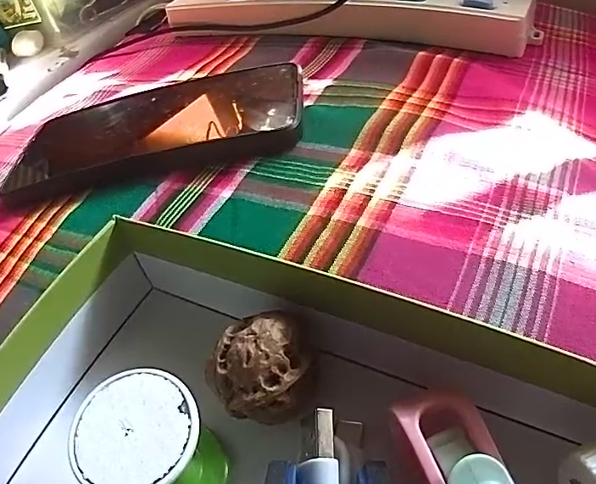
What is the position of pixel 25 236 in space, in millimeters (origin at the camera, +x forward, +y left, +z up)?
(226, 129, 8)

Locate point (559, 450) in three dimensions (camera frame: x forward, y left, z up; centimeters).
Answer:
(11.5, -6.8, -5.1)

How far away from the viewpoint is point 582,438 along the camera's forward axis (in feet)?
0.364

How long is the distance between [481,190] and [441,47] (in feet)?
0.459

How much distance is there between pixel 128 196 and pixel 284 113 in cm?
7.9

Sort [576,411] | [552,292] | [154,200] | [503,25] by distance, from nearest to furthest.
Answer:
1. [576,411]
2. [552,292]
3. [154,200]
4. [503,25]

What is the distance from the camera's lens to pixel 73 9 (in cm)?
43.5

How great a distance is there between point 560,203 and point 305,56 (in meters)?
0.183

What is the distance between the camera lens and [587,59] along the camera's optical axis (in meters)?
0.268

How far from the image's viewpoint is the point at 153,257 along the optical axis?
6.46 inches

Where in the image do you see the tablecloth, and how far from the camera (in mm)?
(537, 151), 205 mm

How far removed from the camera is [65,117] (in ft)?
0.942

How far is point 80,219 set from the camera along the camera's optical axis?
0.736 feet

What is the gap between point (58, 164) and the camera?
245 mm

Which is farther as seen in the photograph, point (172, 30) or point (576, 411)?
point (172, 30)

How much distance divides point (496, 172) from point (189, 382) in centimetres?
14.0

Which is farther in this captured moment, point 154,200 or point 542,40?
point 542,40

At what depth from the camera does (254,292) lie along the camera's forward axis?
5.82 inches
